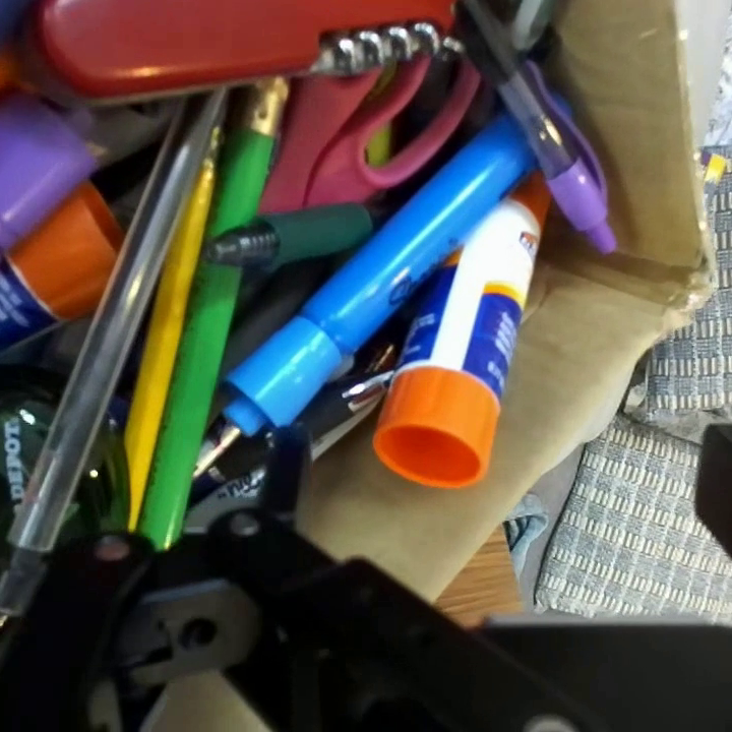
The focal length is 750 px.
Q: width of the glue stick seen at [440, 413]? Give it in millimeters.
A: 24 millimeters.
Q: Need depth of the glue stick seen at [440, 413] from the camera. Give it in millimeters.
A: 159 millimeters.
